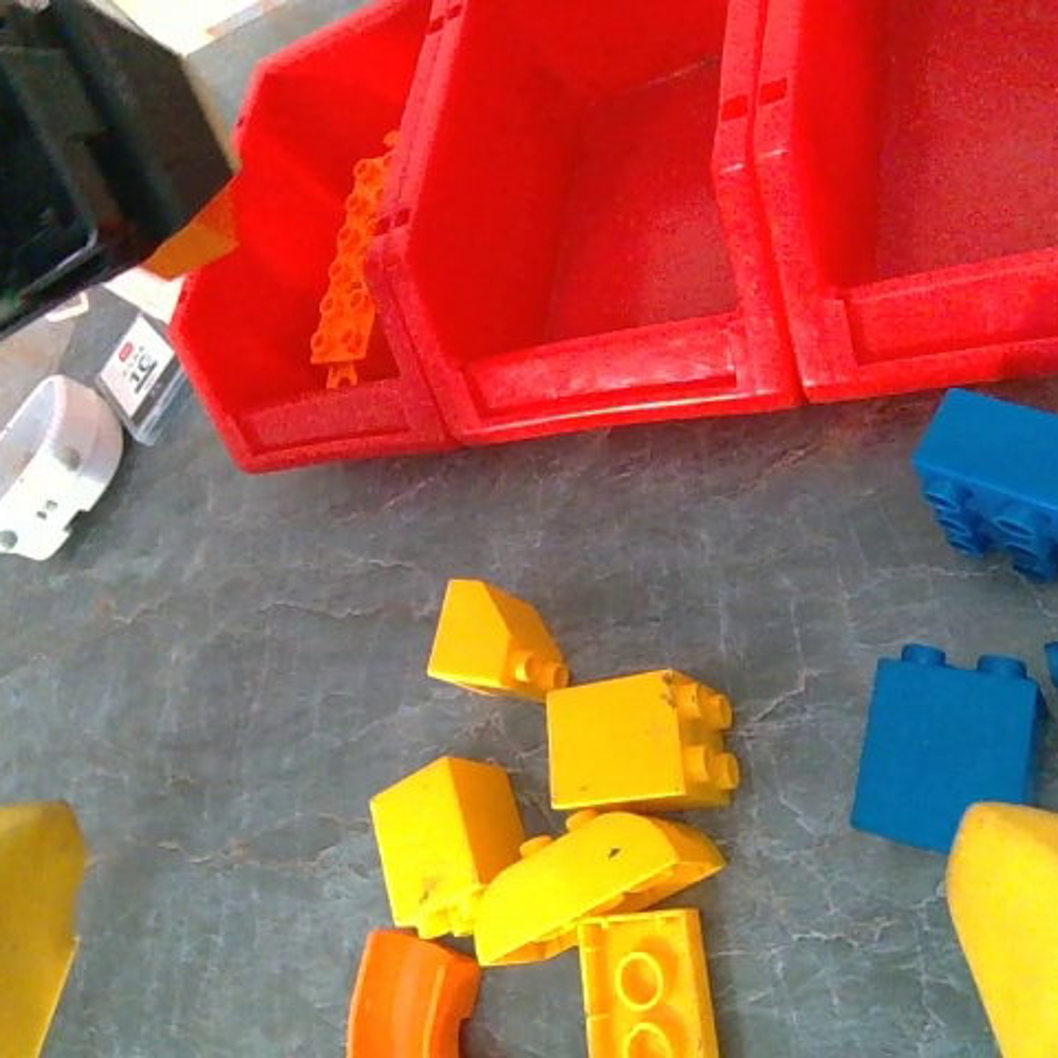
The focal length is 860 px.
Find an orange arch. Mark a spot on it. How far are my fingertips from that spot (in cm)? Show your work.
Where the fingertips would meet: at (519, 845), depth ≈ 9.3 cm
Orange arch: at (408, 997), depth ≈ 25.2 cm
Ahead = object depth − fingertip depth = 25.2 − 9.3 = 15.9 cm
Right of the fingertips ≈ -3.2 cm
Down from the fingertips ≈ 10.5 cm
Total distance = √(ahead² + right² + down²) = √(15.9² + (-3.2)² + 10.5²) = 19.3 cm
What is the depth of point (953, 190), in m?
0.26
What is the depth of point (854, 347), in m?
0.22
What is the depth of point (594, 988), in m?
0.23
